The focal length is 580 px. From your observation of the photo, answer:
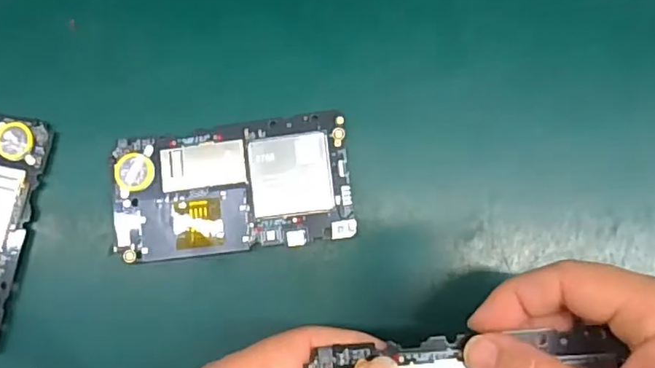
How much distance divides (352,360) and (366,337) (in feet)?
0.034

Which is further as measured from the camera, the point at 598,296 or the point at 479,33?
the point at 479,33

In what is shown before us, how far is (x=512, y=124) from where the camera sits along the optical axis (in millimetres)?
305

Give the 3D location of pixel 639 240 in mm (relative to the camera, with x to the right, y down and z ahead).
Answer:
(154, 28, 292)

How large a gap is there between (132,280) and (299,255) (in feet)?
0.295

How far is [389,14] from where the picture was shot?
0.321 m

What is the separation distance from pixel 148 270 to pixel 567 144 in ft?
0.742

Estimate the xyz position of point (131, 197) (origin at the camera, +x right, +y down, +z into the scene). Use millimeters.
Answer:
(-104, 7, 306)

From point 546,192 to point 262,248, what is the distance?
5.80 inches

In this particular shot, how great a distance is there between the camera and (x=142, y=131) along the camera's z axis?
313 millimetres

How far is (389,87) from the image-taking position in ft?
1.041

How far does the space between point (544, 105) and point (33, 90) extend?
27.8cm

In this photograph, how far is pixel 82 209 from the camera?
31.1cm

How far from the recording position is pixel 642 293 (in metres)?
0.188

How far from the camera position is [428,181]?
306 mm

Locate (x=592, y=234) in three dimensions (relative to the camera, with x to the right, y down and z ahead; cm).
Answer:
(13.2, 2.5, 29.4)

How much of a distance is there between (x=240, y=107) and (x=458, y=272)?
0.143 meters

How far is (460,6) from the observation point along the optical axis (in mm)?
315

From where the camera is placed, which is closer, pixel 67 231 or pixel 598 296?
pixel 598 296

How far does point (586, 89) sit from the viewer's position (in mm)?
306
